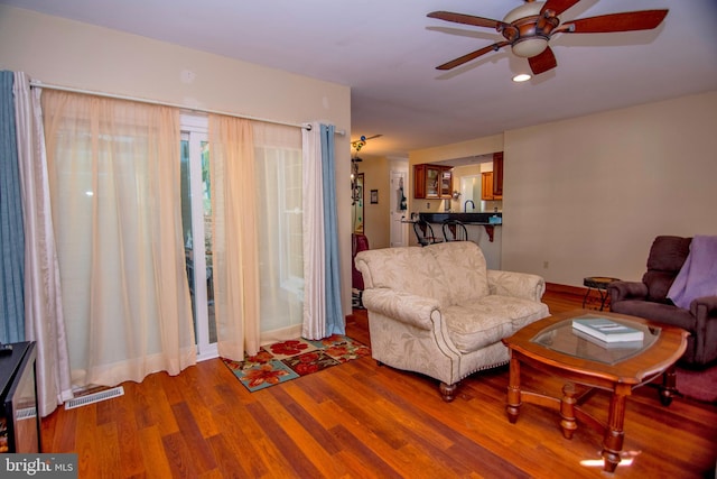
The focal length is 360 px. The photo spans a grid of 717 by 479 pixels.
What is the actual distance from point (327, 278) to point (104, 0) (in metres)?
2.55

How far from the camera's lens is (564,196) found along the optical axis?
522 centimetres

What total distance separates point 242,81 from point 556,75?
2922 millimetres

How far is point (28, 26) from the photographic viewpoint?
2.23 meters

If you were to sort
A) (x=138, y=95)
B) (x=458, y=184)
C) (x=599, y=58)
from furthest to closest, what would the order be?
(x=458, y=184), (x=599, y=58), (x=138, y=95)

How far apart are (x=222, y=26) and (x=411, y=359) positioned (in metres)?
2.64

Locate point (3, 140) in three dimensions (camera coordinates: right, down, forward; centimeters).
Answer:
(-203, -57, 204)

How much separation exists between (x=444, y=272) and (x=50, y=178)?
2.88 m

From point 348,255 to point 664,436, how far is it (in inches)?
105

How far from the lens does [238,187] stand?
2922 millimetres

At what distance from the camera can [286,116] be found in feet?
10.8

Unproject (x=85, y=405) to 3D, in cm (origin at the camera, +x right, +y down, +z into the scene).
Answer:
(-174, 106, 227)

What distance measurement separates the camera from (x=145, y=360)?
2596 millimetres

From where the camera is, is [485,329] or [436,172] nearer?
[485,329]

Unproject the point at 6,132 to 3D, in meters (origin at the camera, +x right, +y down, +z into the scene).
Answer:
(-2.02, -0.61, 2.04)

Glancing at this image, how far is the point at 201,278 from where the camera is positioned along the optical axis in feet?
9.71

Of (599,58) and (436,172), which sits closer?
(599,58)

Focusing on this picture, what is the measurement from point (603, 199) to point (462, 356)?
3889mm

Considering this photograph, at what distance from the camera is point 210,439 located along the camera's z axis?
6.34 feet

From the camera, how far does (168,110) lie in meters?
2.63

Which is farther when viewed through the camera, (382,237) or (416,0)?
(382,237)

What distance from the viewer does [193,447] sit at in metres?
1.87

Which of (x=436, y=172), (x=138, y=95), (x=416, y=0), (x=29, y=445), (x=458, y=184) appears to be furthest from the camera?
(x=458, y=184)
